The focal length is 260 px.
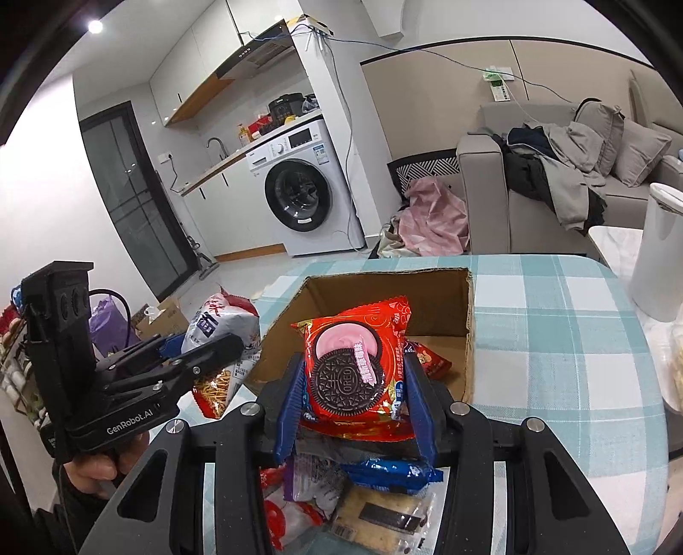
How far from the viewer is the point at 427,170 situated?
1573 millimetres

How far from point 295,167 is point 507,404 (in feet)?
4.913

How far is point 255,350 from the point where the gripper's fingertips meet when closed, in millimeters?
89

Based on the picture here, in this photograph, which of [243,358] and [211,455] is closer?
[211,455]

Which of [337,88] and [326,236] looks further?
[326,236]

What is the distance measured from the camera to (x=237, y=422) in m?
0.068

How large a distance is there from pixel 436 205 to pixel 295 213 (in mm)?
888

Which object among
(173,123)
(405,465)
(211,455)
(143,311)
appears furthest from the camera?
(173,123)

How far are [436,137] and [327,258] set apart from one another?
1.094 metres

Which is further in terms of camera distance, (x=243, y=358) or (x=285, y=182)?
(x=285, y=182)

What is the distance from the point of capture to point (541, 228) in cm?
85.2

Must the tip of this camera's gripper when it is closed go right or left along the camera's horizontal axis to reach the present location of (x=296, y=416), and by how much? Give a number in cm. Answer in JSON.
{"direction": "left", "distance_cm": 2.3}

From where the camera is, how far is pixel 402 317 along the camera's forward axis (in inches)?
4.94

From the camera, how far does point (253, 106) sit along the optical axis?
1.700 m

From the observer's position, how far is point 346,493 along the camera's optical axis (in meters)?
0.178

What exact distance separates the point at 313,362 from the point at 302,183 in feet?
5.562

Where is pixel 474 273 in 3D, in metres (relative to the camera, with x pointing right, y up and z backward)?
(0.187, 0.035, -0.374)

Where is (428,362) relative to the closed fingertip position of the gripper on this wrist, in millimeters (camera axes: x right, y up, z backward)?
(70, -26, -107)

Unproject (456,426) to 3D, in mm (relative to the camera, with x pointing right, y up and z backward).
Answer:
(31, -40, -69)

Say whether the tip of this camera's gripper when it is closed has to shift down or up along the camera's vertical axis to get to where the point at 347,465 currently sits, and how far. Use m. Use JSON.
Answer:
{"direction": "down", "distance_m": 0.087}

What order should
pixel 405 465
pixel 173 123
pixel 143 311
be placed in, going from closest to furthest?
pixel 405 465 < pixel 143 311 < pixel 173 123

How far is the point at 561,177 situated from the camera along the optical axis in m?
0.699

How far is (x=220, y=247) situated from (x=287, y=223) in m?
1.147

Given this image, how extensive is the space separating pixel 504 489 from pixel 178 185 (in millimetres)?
2903

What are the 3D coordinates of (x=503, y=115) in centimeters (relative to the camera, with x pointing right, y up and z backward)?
(85.5, 103.1, -105.2)

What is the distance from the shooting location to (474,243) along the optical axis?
1.083 meters

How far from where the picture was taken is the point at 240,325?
164 mm
